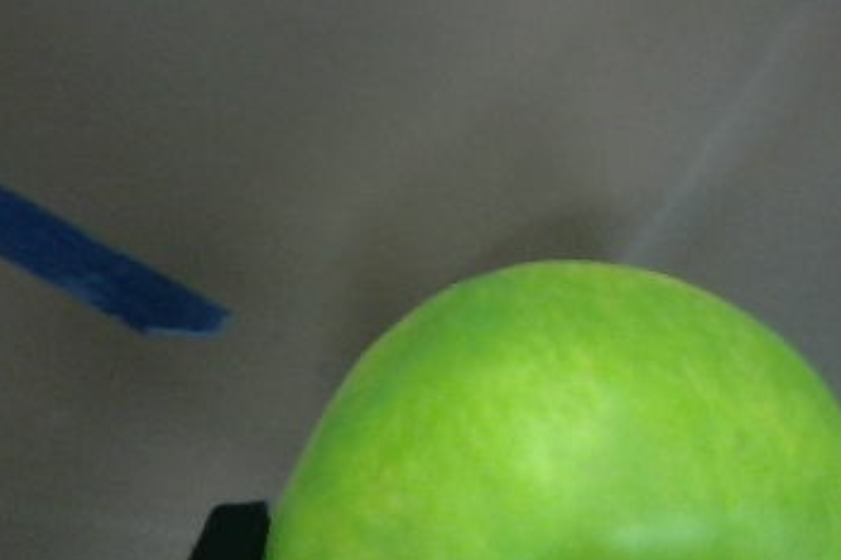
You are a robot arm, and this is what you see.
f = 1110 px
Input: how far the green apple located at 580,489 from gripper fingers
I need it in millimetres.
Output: 49
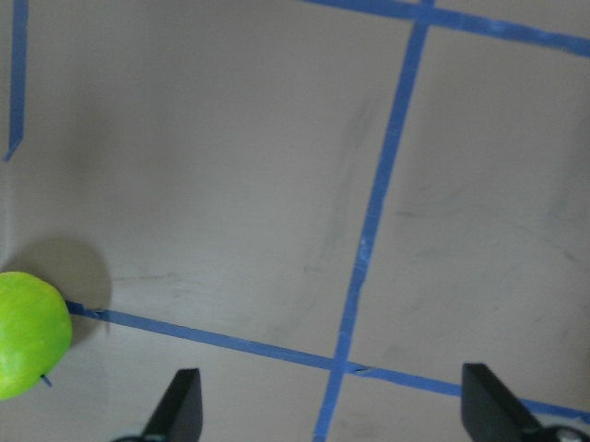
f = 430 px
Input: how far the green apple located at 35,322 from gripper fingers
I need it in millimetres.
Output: 214
